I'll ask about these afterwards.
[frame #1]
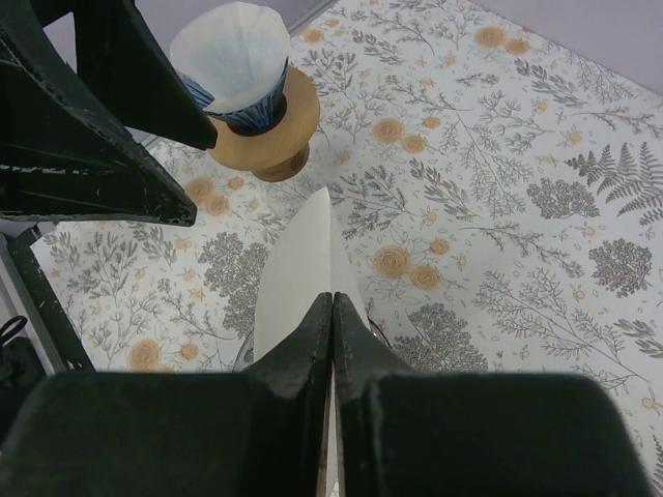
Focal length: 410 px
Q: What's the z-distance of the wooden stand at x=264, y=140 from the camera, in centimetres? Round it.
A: 37 cm from the camera.
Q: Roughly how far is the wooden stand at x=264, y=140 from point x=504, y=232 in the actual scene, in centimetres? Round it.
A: About 27 cm.
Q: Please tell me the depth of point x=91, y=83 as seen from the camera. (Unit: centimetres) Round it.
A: I'd estimate 22 cm.
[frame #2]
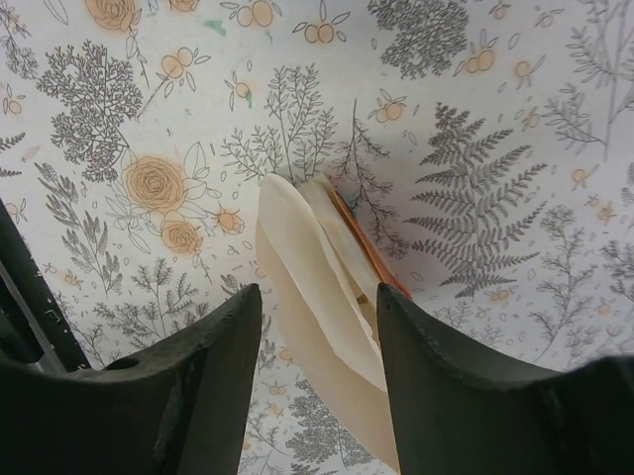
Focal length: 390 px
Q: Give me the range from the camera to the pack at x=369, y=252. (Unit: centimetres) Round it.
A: It's about 22 cm away.
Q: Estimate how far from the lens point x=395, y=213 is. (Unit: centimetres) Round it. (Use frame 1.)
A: About 48 cm from the camera.
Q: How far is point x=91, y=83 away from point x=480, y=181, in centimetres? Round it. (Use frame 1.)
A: I'd say 39 cm.
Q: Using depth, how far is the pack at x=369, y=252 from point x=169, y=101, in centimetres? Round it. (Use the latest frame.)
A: It comes to 15 cm.
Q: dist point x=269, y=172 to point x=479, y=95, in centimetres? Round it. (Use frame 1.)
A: Roughly 30 cm in a straight line.
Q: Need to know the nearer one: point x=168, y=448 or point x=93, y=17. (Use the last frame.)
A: Point x=168, y=448 is nearer.
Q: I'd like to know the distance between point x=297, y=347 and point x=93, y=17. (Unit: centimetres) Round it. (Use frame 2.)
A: Just about 21 cm.
